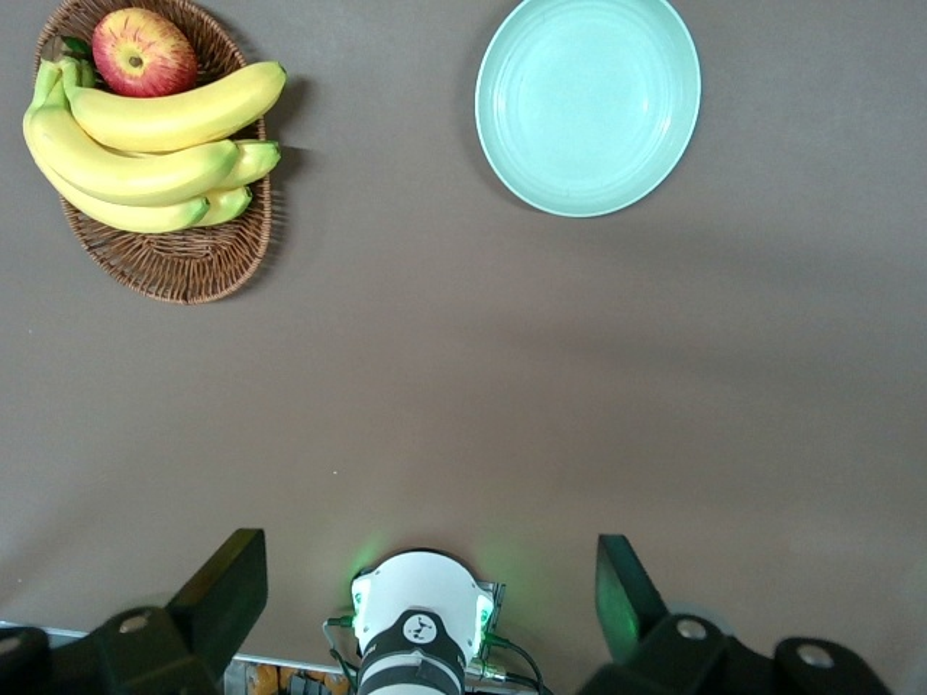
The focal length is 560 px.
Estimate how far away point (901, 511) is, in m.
0.678
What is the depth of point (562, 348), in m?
0.611
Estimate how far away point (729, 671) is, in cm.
9.8
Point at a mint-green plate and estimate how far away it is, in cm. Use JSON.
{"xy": [590, 83], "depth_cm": 50.7}
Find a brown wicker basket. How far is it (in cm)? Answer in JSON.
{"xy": [191, 267], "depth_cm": 57.5}
